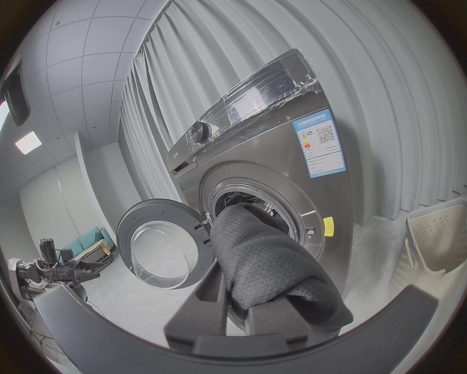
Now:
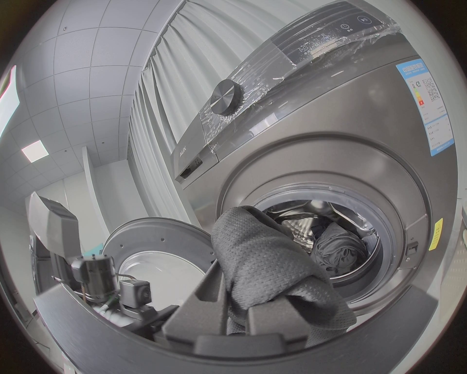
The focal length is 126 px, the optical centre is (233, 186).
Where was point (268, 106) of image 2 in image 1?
[220, 143]
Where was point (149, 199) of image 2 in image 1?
[142, 182]
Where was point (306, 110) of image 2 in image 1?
[237, 148]
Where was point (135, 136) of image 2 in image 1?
[127, 122]
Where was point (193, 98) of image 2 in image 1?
[184, 92]
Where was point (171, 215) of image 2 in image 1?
[163, 196]
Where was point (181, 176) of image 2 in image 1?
[174, 170]
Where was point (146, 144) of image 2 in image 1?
[139, 130]
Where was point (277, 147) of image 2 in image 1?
[226, 163]
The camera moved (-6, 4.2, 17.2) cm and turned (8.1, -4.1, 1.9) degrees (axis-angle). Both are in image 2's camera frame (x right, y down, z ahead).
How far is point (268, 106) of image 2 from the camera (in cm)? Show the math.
Match in image 1: (220, 143)
Lens distortion: too large to triangulate
Depth ≈ 14.9 cm
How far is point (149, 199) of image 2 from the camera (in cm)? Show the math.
Match in image 1: (142, 182)
Lens distortion: too large to triangulate
Depth ≈ 223.3 cm
